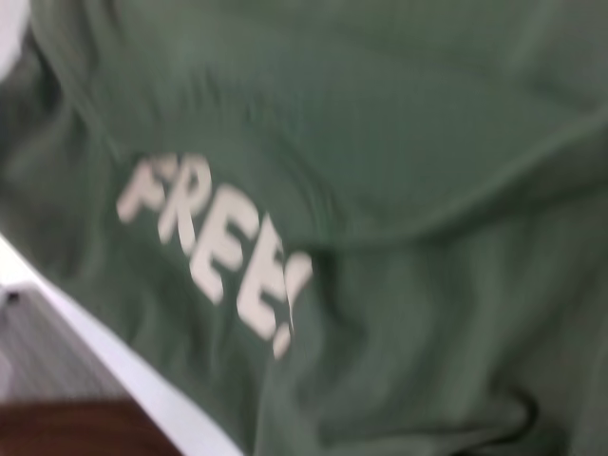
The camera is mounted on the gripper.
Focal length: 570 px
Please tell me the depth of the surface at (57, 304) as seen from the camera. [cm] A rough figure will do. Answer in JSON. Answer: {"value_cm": 44}
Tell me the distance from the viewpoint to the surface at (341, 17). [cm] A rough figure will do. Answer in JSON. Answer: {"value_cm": 31}
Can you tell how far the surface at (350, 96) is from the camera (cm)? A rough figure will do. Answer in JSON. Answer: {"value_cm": 30}
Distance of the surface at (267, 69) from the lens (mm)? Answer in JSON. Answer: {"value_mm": 333}
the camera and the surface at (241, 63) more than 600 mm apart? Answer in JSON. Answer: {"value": false}
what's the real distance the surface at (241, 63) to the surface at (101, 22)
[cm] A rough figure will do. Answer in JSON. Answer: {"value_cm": 17}
